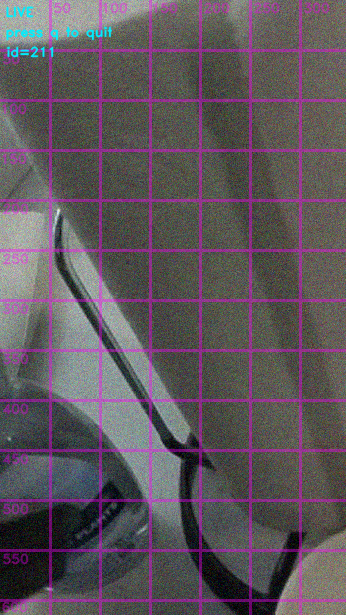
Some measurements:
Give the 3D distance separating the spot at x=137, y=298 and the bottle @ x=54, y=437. 5.2 inches.
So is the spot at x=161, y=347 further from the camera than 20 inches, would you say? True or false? False.
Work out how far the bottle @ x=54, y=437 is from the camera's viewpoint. 14.4 inches.
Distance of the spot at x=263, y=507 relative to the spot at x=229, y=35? 10.1 inches.
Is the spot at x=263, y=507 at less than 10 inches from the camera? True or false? False.
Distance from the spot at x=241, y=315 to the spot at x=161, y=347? 1.5 inches.
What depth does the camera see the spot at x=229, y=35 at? 6.8 inches.
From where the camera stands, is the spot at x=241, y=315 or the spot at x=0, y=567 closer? The spot at x=0, y=567.
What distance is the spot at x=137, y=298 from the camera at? 10.0 inches.
